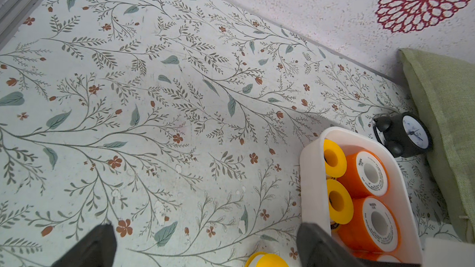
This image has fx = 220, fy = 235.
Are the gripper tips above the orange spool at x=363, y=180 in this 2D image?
no
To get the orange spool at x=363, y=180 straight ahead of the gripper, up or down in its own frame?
down
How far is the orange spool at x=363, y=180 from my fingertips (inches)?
13.6 inches
